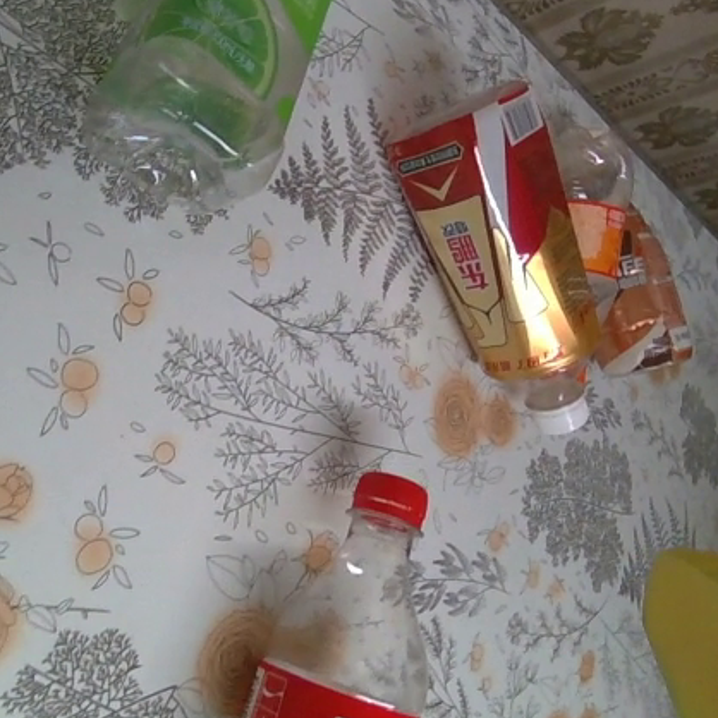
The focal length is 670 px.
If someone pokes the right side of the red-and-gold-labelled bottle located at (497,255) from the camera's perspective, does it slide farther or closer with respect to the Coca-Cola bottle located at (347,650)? Closer
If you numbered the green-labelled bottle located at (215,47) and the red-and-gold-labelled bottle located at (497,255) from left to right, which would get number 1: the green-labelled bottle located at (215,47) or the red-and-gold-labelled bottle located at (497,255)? The green-labelled bottle
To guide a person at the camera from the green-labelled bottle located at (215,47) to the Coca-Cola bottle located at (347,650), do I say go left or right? Right
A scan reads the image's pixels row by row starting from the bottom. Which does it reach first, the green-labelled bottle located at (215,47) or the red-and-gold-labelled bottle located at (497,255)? The red-and-gold-labelled bottle
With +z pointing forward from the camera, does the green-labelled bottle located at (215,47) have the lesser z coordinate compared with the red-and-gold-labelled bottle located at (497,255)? Yes
